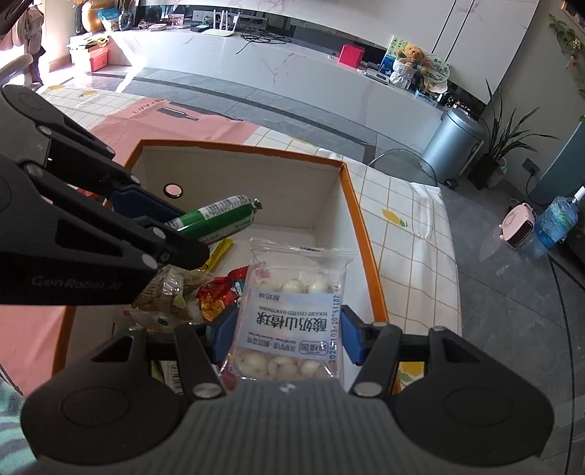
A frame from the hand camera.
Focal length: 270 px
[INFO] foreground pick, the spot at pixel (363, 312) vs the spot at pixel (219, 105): spot at pixel (363, 312)
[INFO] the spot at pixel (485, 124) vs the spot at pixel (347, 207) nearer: spot at pixel (347, 207)
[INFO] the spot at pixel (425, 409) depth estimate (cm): 4.6
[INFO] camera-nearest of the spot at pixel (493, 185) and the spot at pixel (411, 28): spot at pixel (411, 28)
